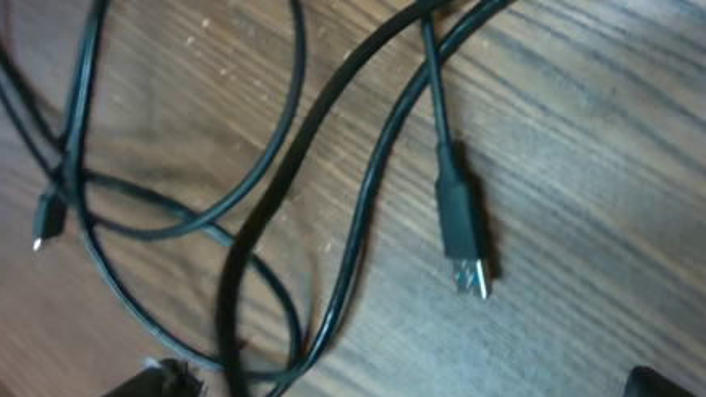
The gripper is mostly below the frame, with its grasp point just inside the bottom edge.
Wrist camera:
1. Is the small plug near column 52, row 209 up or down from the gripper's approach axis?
down
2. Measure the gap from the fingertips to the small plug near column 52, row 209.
23.8 centimeters
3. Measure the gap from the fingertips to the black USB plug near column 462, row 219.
7.4 centimeters
